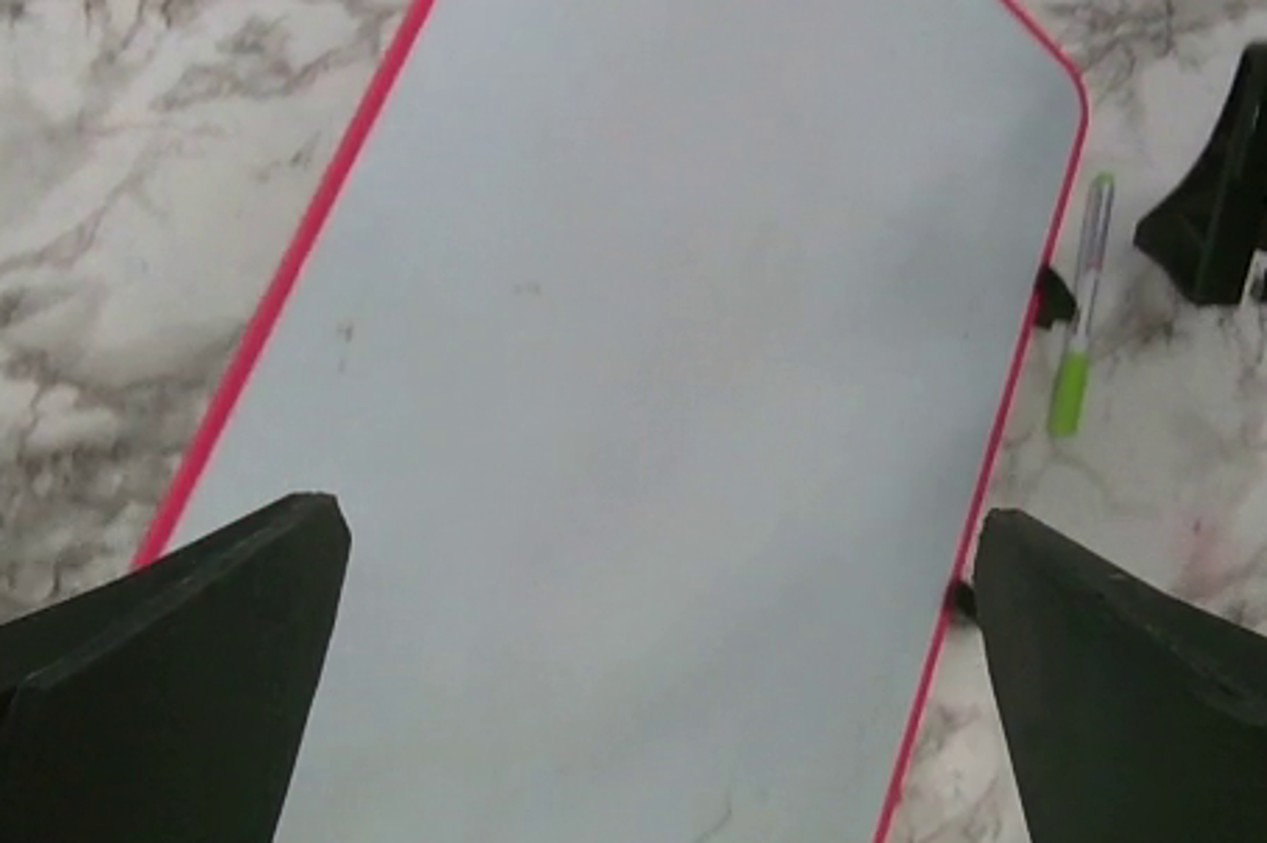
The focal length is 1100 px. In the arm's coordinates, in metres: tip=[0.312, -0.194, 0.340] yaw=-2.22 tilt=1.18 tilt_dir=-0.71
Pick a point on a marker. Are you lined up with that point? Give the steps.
Marker: at (1073, 369)
Where the gripper would land if lowered vertically: (566, 653)
Offset right in the picture ≈ 0.239 m
Offset up in the picture ≈ 0.141 m
Picture right, in the arm's axes = (cos(yaw), sin(yaw)) = (cos(-2.22), sin(-2.22)) = (-0.605, -0.797)
Picture up, in the arm's axes = (-sin(yaw), cos(yaw)) = (0.797, -0.605)
Move = offset right × picture right + offset up × picture up = 0.239 × (-0.605, -0.797) + 0.141 × (0.797, -0.605) = (-0.032, -0.276) m
New position = tip + move = (0.312, -0.194) + (-0.032, -0.276) = (0.280, -0.470) m
Distance to move = √((-0.032)² + (-0.276)²) = 0.278 m
Lined up (within 0.02 m)? 0.278 ≥ 0.02, so no
